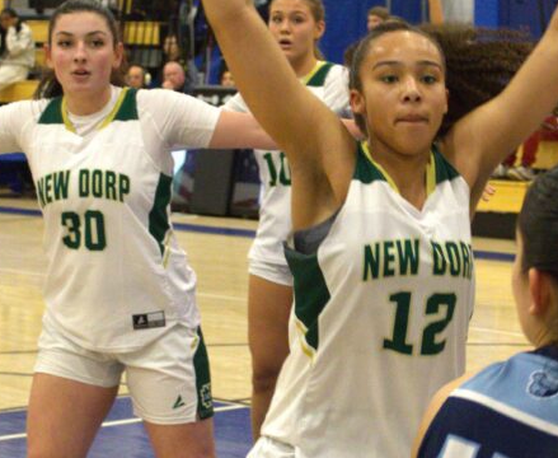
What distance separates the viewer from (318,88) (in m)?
6.30

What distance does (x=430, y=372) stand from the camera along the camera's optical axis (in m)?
3.34

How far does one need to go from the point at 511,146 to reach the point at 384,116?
0.34m

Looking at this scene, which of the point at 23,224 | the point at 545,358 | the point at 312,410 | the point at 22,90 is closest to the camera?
the point at 545,358

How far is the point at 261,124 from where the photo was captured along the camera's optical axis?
324cm

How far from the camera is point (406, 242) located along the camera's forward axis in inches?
129

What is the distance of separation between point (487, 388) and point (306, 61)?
4.38m

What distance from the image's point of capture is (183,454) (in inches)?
186

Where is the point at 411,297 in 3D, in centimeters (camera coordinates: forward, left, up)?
(330, -25, -13)

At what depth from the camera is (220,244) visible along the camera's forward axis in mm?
15117

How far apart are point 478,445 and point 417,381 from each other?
1433 mm

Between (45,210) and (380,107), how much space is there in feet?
6.32

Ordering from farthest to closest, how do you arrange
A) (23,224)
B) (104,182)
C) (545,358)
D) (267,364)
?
1. (23,224)
2. (267,364)
3. (104,182)
4. (545,358)

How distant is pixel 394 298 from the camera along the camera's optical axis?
10.8 ft

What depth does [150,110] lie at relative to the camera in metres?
4.83

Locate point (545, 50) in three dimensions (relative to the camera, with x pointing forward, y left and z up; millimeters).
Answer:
(3437, -514, 344)

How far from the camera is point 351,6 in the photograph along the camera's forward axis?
20.8 metres

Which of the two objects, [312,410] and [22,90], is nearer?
[312,410]

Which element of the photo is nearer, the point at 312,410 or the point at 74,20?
the point at 312,410

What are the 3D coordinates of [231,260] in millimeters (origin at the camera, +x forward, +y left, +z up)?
(13973, 372, -246)

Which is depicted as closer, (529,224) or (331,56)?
(529,224)

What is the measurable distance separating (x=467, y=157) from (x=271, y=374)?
254 cm

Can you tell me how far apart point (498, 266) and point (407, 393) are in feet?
35.8
